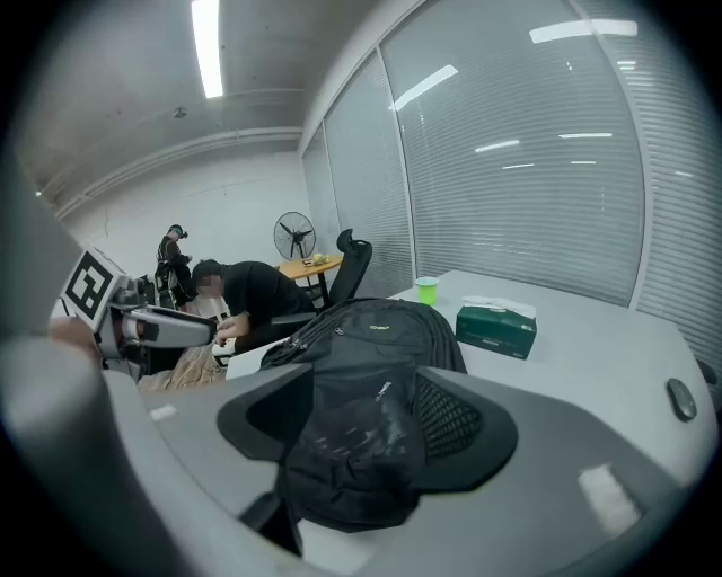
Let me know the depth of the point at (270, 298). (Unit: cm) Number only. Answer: 90.6
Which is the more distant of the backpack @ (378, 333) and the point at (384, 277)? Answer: point at (384, 277)
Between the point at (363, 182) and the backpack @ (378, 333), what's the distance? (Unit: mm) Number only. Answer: 1279
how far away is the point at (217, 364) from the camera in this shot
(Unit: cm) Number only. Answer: 132.7
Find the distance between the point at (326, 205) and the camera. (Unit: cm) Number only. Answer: 196.4
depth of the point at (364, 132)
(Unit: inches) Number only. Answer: 40.5
